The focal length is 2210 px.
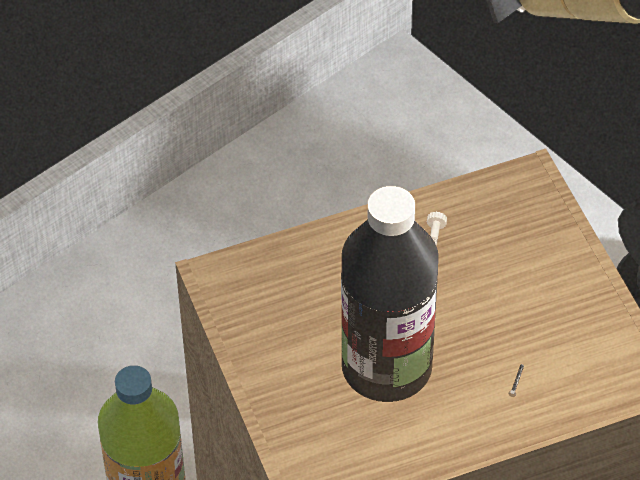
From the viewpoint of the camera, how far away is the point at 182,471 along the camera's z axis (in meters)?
1.914

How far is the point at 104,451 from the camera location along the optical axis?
1.868 metres

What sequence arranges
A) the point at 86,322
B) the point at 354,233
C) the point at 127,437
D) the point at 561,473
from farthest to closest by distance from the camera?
1. the point at 86,322
2. the point at 127,437
3. the point at 561,473
4. the point at 354,233

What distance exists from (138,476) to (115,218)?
0.374m

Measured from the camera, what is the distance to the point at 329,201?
7.144 feet

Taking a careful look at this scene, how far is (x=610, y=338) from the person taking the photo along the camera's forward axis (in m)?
1.557

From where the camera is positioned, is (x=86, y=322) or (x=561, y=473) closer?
(x=561, y=473)

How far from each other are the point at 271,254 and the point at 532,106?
191.9cm

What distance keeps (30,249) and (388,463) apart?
701mm

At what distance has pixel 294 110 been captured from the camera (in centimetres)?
225.0

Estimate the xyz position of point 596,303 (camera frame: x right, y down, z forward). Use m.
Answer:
(0.197, 0.045, 1.575)

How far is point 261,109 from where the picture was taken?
2.226m

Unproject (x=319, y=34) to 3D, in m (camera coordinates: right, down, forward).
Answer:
(-0.001, -0.206, 2.213)

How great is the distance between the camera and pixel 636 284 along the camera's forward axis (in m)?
2.069

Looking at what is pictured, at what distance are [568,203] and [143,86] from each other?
1945 millimetres

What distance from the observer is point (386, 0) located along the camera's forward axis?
2260mm

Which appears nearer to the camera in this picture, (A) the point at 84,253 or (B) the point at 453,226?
(B) the point at 453,226

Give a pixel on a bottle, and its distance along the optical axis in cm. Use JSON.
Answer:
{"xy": [388, 300], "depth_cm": 143.1}
